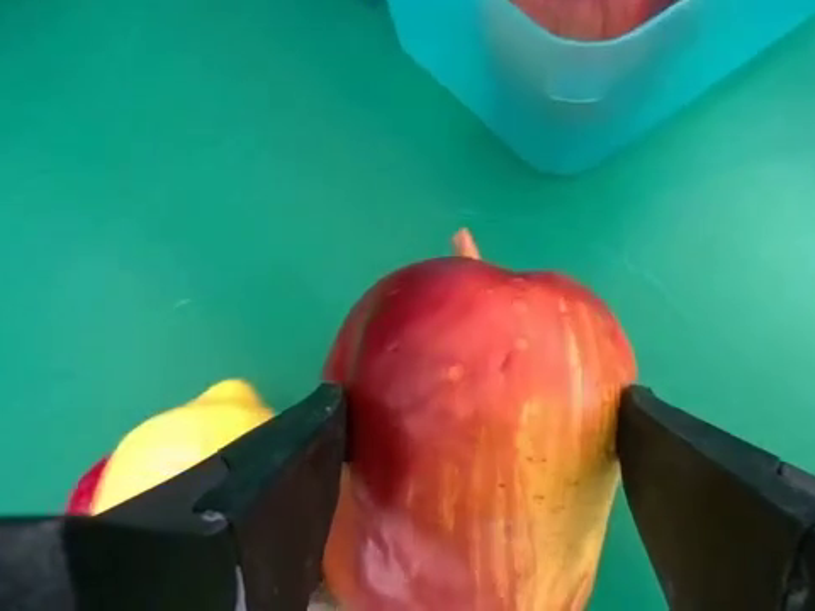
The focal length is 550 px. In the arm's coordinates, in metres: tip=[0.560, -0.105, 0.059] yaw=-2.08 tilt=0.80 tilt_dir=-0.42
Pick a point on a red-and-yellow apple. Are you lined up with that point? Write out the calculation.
Red-and-yellow apple: at (483, 426)
Where the gripper would land if lowered vertically: (486, 407)
Error right in the picture ≈ -0.001 m
Error up in the picture ≈ -0.006 m
Picture right, in the arm's axes = (cos(yaw), sin(yaw)) = (cos(-2.08), sin(-2.08)) = (-0.487, -0.873)
Picture up, in the arm's axes = (-sin(yaw), cos(yaw)) = (0.873, -0.487)
Move = error right · picture right + error up · picture up = -0.001 · (-0.487, -0.873) + (-0.006) · (0.873, -0.487) = (-0.005, 0.004) m
New position = tip + move = (0.560, -0.105) + (-0.005, 0.004) = (0.555, -0.101) m
Length of the move = √((-0.005)² + 0.004²) = 0.006 m
Lined up (within 0.02 m)? 0.006 < 0.02, so yes
